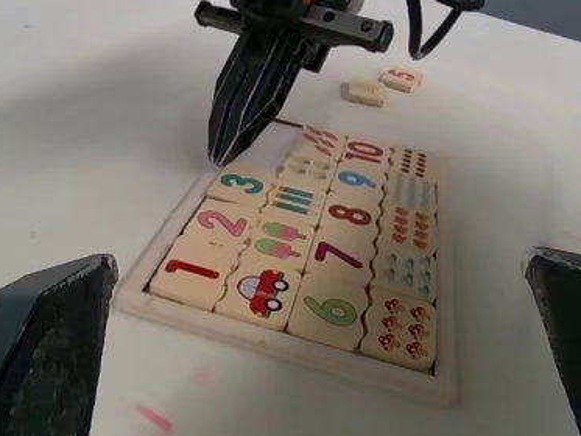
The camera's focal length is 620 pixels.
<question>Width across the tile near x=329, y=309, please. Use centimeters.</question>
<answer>2.8 cm or so.</answer>
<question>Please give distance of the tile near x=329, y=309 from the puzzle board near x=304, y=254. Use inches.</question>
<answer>About 1.4 in apart.</answer>
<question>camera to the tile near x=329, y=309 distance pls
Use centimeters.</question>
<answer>Maybe 25.5 cm.</answer>
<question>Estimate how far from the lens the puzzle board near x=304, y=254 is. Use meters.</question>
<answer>The depth is 0.284 m.</answer>
